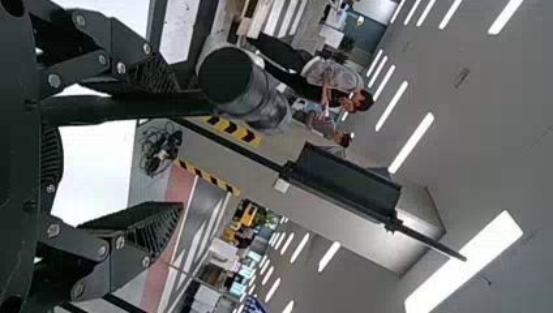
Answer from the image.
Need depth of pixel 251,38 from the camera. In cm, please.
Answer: From where the picture was taken, pixel 251,38 is about 328.0 cm away.
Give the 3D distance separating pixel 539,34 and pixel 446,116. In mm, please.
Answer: Straight-line distance, pixel 539,34 to pixel 446,116: 1205 mm.
